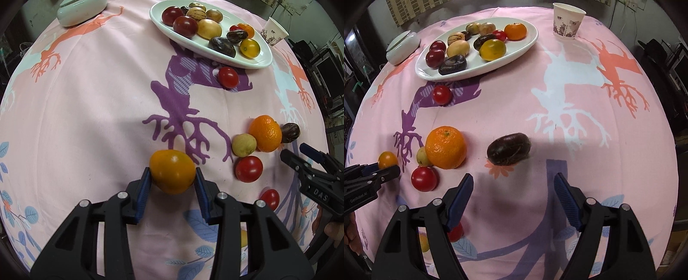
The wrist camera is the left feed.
The estimated width of the yellow-orange tomato at (172, 171) is 4 cm.
